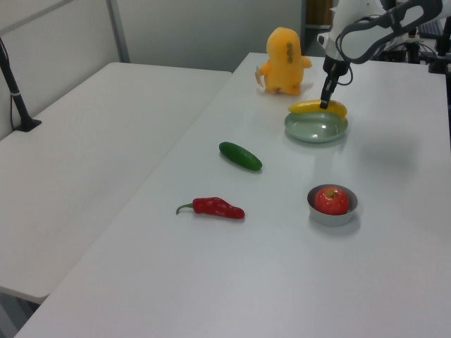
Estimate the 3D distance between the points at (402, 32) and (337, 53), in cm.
23.7
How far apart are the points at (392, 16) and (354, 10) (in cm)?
15.2
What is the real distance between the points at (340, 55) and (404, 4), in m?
0.261
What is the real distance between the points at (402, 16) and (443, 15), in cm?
8.5
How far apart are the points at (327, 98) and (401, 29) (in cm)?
35.2
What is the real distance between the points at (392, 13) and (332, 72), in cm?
28.7
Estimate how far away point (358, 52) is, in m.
1.068
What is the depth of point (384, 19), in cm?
100.4
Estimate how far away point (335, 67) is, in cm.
124.7
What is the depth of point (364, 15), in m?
1.127
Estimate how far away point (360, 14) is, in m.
1.128
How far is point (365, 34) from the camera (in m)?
1.042
